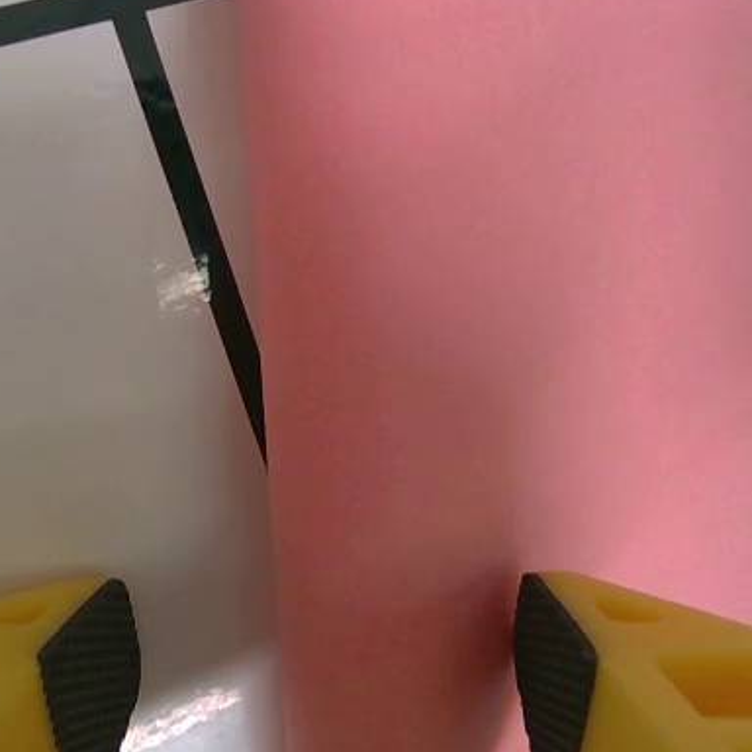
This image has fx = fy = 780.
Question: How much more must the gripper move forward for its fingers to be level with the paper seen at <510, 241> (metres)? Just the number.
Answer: 0.026

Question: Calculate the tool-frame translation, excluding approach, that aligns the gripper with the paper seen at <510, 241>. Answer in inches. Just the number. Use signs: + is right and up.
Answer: [1.0, 1.5]

